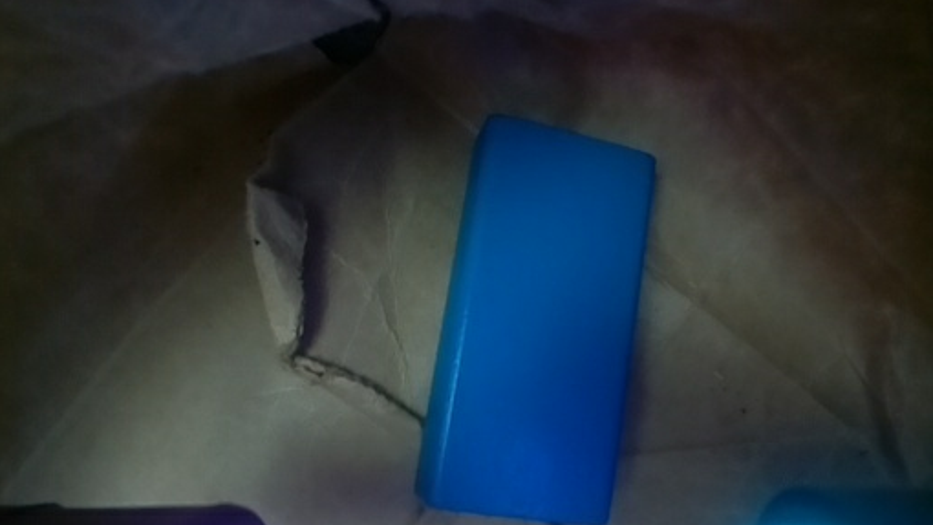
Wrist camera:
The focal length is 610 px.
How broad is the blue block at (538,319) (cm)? 3.0
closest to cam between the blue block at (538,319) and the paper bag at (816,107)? blue block
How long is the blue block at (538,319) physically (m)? 0.061
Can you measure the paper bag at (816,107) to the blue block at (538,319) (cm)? 7.4
